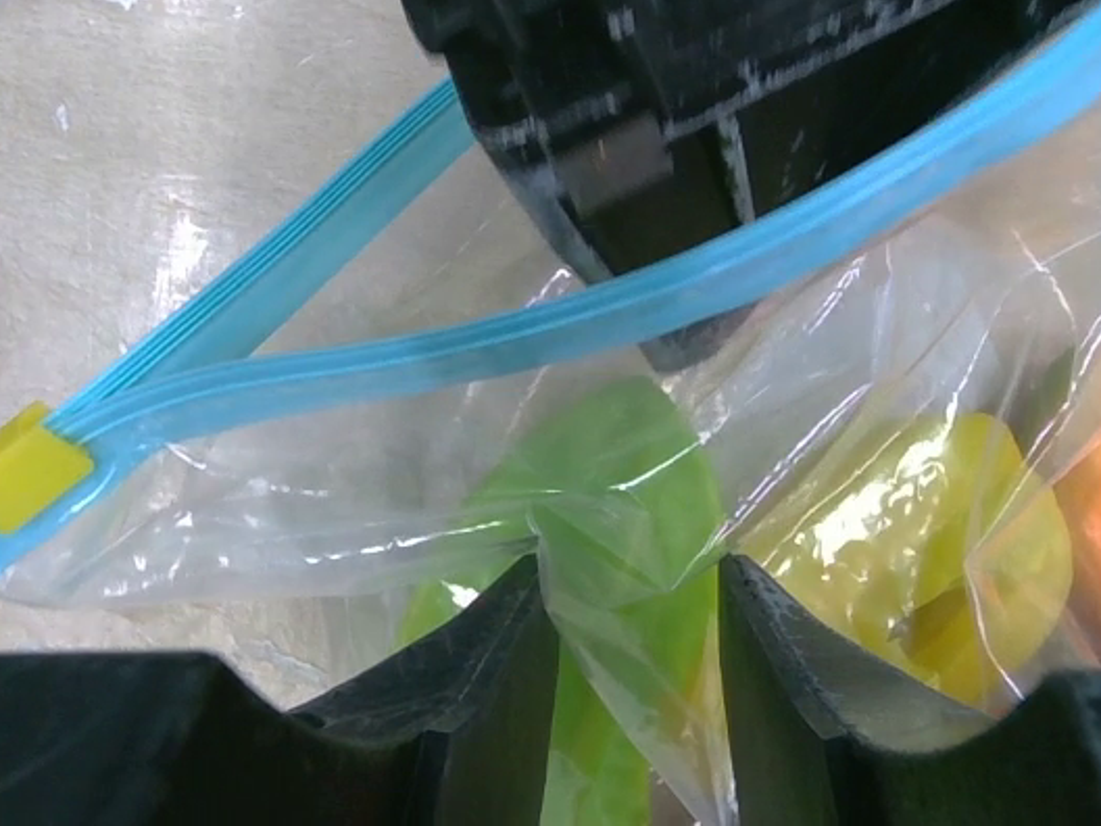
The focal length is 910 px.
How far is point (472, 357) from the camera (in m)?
0.119
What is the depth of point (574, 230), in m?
0.102
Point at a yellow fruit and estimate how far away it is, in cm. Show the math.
Location: (914, 543)
Edge pixels: (832, 450), (1044, 642)
Span in pixels = sqrt((1044 - 832)**2 + (642 - 450)**2) = 286 px
Real span ~ 5.9 cm
Distance from the camera = focal length * real span / span in pixels = 910 * 5.9 / 286 = 18.8 cm
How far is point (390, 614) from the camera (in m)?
0.199
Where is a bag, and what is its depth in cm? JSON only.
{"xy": [1014, 389], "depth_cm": 21.2}
